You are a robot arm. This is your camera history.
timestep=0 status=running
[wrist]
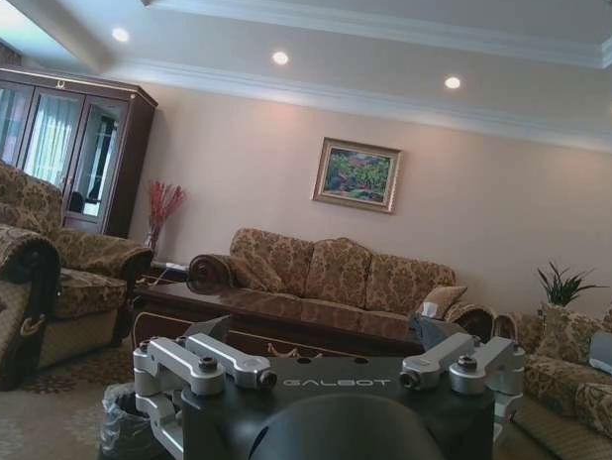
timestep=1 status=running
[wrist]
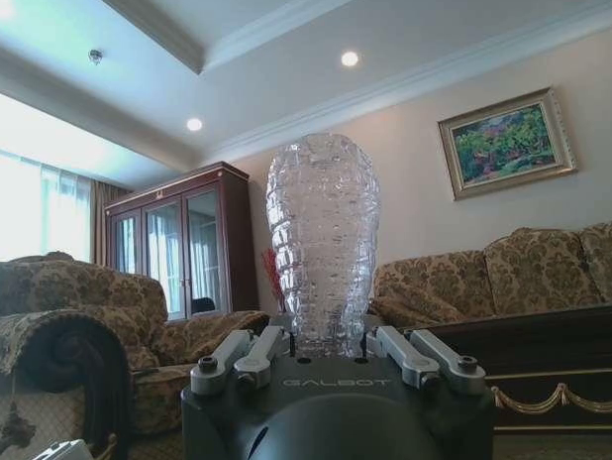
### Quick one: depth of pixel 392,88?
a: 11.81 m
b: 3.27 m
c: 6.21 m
b

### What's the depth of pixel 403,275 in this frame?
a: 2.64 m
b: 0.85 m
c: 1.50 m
a

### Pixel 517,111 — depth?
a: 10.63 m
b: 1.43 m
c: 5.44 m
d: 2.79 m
d

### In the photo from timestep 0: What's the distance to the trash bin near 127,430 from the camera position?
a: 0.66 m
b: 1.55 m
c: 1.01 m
c

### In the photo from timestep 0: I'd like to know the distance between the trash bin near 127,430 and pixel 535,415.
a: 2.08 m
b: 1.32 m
a

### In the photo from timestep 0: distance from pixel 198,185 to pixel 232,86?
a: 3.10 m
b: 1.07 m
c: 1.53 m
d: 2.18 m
b

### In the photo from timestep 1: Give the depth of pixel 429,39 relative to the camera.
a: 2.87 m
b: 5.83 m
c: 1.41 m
a

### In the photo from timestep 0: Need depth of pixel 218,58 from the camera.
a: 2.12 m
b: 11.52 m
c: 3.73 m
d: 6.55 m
c

